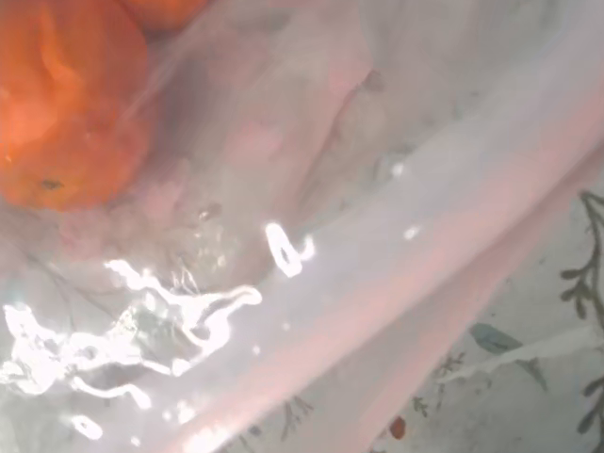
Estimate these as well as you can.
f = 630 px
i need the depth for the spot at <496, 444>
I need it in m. 0.189 m
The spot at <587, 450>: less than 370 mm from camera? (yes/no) yes
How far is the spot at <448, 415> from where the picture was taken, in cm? 19.4 cm
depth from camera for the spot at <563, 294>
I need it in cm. 20.0 cm
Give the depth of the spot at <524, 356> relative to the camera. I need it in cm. 19.6 cm
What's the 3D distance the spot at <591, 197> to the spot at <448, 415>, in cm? 7.1 cm
